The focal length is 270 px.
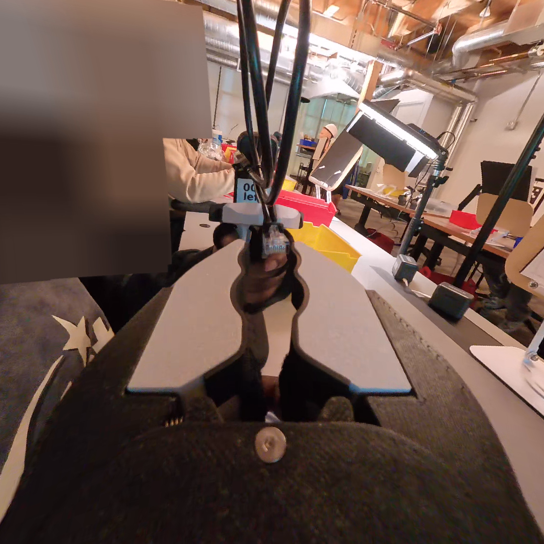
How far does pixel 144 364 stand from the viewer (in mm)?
69

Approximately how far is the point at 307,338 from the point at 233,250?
2.16 inches

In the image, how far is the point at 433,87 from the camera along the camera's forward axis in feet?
14.823

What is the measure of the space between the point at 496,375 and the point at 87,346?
2.065ft

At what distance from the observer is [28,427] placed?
189mm

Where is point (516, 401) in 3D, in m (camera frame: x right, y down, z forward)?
(0.389, 0.205, 0.438)

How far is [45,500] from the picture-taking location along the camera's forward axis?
0.155ft

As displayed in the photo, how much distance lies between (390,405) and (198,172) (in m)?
1.109

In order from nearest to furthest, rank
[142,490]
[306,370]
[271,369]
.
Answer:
[142,490], [306,370], [271,369]

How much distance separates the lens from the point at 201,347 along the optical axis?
74mm

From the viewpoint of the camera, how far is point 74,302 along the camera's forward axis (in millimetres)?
273

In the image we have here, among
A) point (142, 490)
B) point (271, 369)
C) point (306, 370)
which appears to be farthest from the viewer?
point (271, 369)

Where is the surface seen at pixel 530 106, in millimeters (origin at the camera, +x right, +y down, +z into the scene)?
(4047, -2599, 4100)

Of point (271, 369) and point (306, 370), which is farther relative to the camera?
point (271, 369)

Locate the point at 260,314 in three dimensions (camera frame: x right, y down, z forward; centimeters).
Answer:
(-2.0, 7.2, 45.7)

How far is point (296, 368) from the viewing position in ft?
0.242

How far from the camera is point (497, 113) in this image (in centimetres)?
453.9

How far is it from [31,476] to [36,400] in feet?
0.679

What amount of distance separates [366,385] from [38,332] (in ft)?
0.884

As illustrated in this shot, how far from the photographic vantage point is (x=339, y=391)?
0.066 meters

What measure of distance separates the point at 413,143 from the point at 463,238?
1391mm

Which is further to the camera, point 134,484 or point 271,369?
point 271,369
